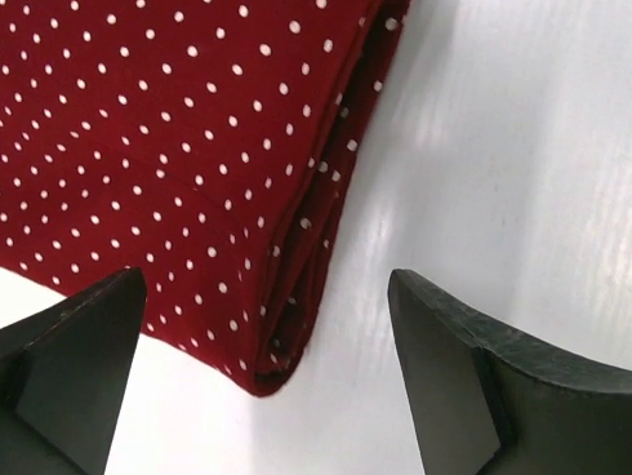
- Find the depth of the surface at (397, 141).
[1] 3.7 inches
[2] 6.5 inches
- [2] 6.5 inches
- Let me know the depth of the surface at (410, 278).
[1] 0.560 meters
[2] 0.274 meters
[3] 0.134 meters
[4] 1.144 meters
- [3] 0.134 meters
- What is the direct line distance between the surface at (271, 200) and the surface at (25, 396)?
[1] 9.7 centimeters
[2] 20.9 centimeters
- [1] 9.7 centimeters
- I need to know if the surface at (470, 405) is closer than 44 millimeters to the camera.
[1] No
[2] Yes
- [1] No
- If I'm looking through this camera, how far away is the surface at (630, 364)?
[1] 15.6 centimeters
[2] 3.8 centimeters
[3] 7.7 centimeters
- [1] 15.6 centimeters
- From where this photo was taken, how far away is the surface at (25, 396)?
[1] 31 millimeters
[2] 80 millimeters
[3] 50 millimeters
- [2] 80 millimeters
